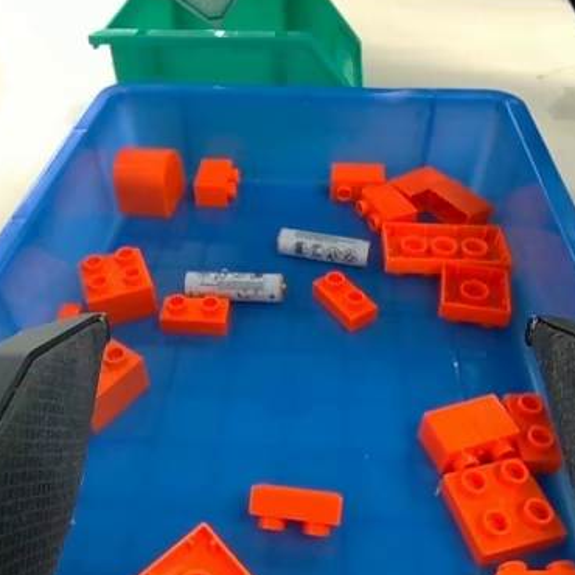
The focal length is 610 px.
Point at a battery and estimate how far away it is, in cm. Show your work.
Location: (313, 246)
Endpoints: (277, 239), (367, 254)
Apparent span = sqrt((367 - 277)^2 + (254 - 239)^2) = 91 px
Real span ≈ 4.5 cm
Depth = focal length * real span / apparent span = 610 * 4.5 / 91 = 30.2 cm
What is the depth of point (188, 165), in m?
0.366
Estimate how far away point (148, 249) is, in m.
0.323
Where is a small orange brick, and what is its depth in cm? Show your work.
Location: (336, 294)
Endpoints: (321, 279), (369, 323)
Apparent span = sqrt((369 - 321)^2 + (323 - 279)^2) = 65 px
Real span ≈ 3.0 cm
Depth = focal length * real span / apparent span = 610 * 3.0 / 65 = 28.2 cm
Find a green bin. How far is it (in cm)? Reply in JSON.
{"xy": [191, 52], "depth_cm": 37.1}
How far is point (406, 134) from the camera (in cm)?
34.4
